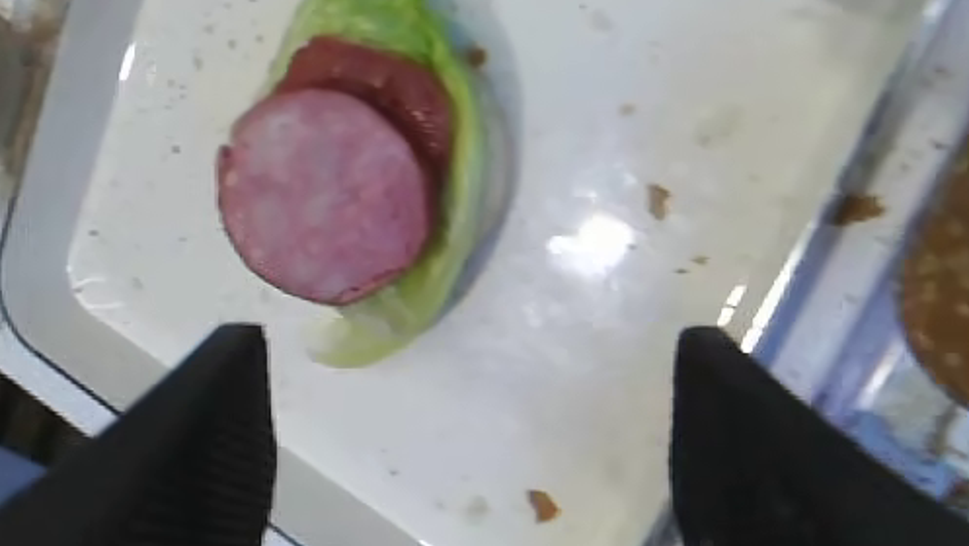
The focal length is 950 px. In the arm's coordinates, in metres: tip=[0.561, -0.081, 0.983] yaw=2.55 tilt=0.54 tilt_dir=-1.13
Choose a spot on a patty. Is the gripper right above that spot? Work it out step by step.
Patty: pixel (326, 195)
Where the gripper would land: (730, 172)
Offset right in the picture ≈ -0.104 m
Offset up in the picture ≈ -0.008 m
Picture right, in the arm's axes = (cos(yaw), sin(yaw)) = (cos(2.55), sin(2.55)) = (-0.830, 0.558)
Picture up, in the arm's axes = (-sin(yaw), cos(yaw)) = (-0.558, -0.830)
Move = offset right × picture right + offset up × picture up = -0.104 × (-0.830, 0.558) + (-0.008) × (-0.558, -0.830) = (0.091, -0.051) m
Goal = tip + move = (0.561, -0.081) + (0.091, -0.051) = (0.652, -0.132) m
Distance to move = √(0.091² + (-0.051)²) = 0.104 m
Lined up (within 0.02 m)? 0.104 ≥ 0.02, so no
